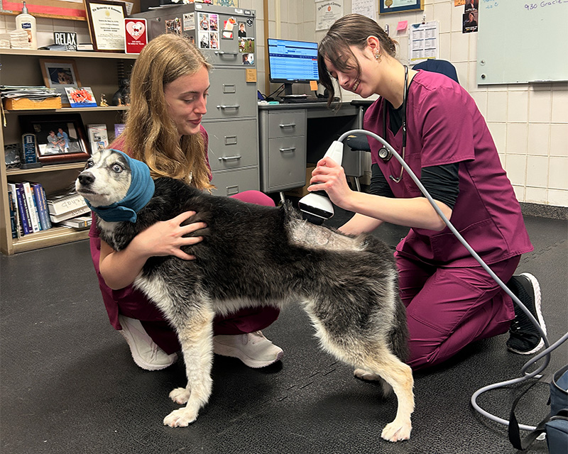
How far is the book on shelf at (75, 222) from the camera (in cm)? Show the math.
Edge pixels: (58, 225), (91, 216)
True size: about 23.6 cm
Apparent size = sqrt((91 - 58)^2 + (225 - 216)^2) = 34 px
Focal length: about 510 px
Distance from the camera = focal length * true size / apparent size = 510 * 23.6 / 34 = 354.0 cm
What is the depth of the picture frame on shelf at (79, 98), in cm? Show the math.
Edge pixels: (64, 87), (96, 107)
True size: about 26.0 cm
Apparent size = sqrt((96 - 64)^2 + (107 - 87)^2) = 38 px
Distance from the camera = focal length * true size / apparent size = 510 * 26.0 / 38 = 348.9 cm
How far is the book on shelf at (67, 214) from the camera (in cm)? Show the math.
Edge pixels: (50, 220), (88, 207)
True size: about 27.9 cm
Apparent size = sqrt((88 - 50)^2 + (220 - 207)^2) = 40 px
Distance from the camera = focal length * true size / apparent size = 510 * 27.9 / 40 = 355.7 cm
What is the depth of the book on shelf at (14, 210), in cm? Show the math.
Edge pixels: (11, 183), (16, 238)
True size: about 35.3 cm
Apparent size = sqrt((16 - 11)^2 + (238 - 183)^2) = 55 px
Distance from the camera = focal length * true size / apparent size = 510 * 35.3 / 55 = 327.3 cm
